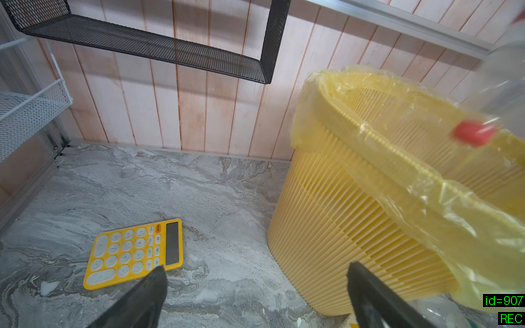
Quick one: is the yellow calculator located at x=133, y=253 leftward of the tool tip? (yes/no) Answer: Yes.
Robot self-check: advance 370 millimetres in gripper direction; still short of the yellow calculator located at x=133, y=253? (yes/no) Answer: No.
